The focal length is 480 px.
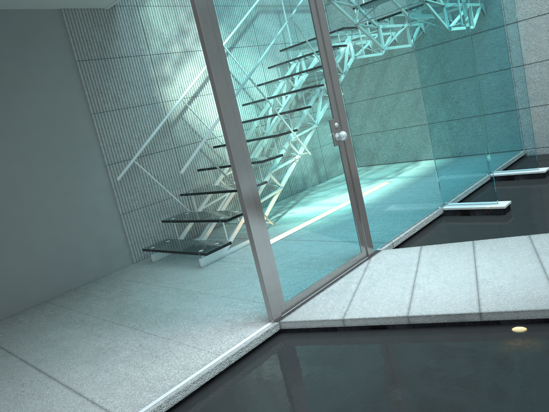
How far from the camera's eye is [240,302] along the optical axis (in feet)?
8.10

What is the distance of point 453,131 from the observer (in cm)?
319

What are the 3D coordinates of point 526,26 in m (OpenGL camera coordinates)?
(2.33, 1.51, -4.40)

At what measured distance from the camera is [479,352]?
1.66 m

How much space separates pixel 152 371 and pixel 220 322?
0.42 m

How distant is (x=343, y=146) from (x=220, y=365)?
4.29 ft

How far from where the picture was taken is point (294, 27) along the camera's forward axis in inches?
92.7

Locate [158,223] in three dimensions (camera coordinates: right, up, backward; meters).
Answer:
(-0.97, -0.29, -3.99)

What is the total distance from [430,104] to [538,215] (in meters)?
0.99

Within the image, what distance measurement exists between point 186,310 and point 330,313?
838 millimetres

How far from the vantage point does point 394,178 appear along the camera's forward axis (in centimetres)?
295

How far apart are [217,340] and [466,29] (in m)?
2.37

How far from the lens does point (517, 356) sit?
1.59 metres

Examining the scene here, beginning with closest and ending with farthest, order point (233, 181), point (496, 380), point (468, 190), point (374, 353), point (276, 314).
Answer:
point (496, 380) < point (374, 353) < point (276, 314) < point (468, 190) < point (233, 181)

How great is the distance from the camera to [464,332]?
1808mm

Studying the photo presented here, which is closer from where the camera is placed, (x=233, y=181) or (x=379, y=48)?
(x=379, y=48)

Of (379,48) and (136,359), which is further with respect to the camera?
(379,48)

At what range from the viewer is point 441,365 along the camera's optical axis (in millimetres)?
1638

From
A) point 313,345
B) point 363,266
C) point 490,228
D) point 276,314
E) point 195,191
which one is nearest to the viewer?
point 313,345

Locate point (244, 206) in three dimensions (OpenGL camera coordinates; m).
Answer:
(-0.13, -0.07, -2.05)

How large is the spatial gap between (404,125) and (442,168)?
49 cm

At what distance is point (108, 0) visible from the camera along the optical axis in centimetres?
358

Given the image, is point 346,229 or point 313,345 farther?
point 346,229
